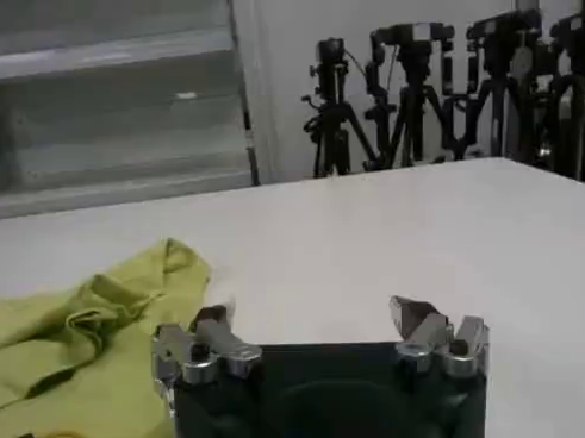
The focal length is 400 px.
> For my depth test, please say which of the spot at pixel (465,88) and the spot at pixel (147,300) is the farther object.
The spot at pixel (465,88).
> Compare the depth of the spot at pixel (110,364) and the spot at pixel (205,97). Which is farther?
The spot at pixel (205,97).
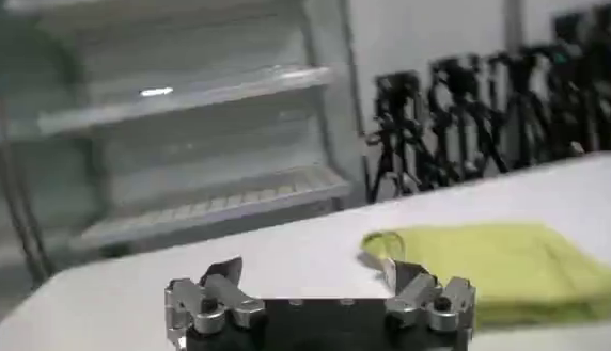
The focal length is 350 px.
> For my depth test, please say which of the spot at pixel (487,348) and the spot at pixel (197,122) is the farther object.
The spot at pixel (197,122).
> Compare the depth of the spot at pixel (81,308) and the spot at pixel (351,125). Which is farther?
The spot at pixel (351,125).
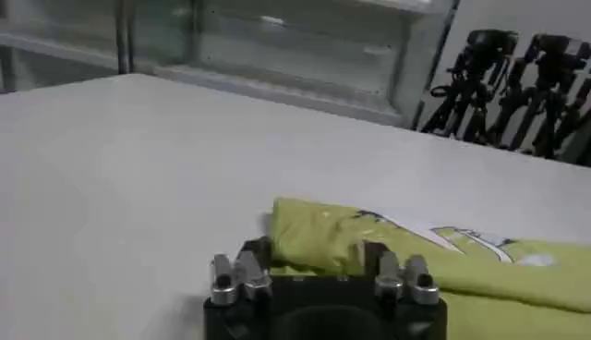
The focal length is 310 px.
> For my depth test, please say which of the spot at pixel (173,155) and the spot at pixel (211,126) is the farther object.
The spot at pixel (211,126).
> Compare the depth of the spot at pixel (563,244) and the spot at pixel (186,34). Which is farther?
The spot at pixel (186,34).
